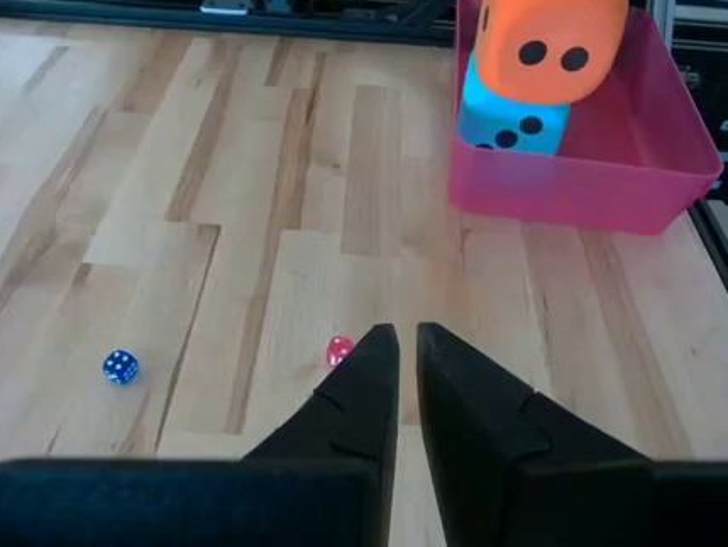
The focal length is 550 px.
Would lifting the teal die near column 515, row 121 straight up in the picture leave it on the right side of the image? Yes
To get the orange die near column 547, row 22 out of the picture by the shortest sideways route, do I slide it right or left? Right
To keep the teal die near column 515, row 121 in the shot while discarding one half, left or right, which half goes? Left
